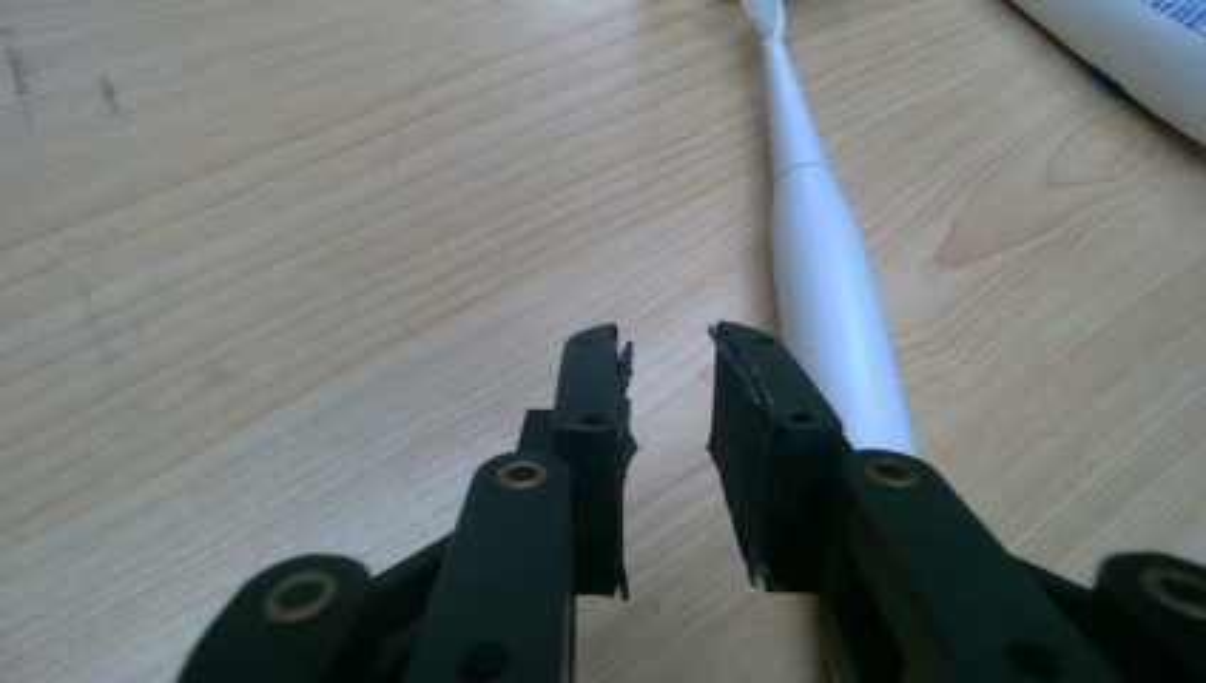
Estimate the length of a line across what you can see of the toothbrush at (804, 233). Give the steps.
Actual size ≈ 2.1 cm
Opposite edges: (772, 242), (854, 220)
Apparent size = √((854 − 772)² + (242 − 220)²) = 85 px
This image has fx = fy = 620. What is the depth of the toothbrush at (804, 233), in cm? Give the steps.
Distance from the camera = focal length × actual size / apparent size = 620 × 2.1 / 85 = 15.3 cm
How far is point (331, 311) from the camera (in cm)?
15.8
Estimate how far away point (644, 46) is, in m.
0.208
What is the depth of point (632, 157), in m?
0.188
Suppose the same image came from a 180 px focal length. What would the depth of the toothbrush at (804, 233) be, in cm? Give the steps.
Distance from the camera = focal length × actual size / apparent size = 180 × 2.1 / 85 = 4.4 cm
